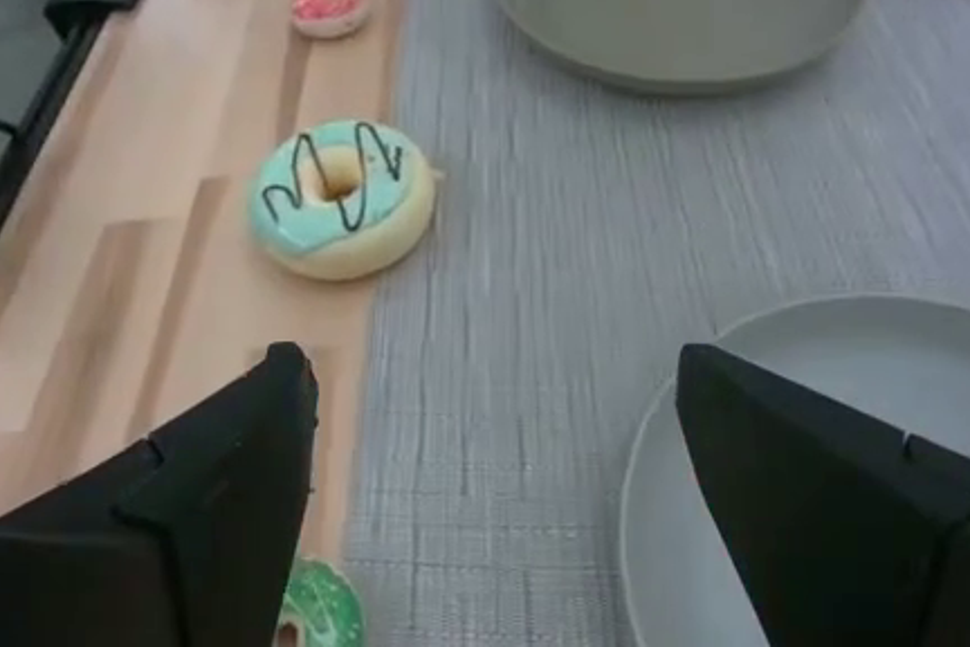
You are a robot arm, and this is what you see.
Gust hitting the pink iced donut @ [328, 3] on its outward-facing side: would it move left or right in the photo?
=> Right
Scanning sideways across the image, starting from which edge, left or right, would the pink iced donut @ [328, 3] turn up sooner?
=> Left
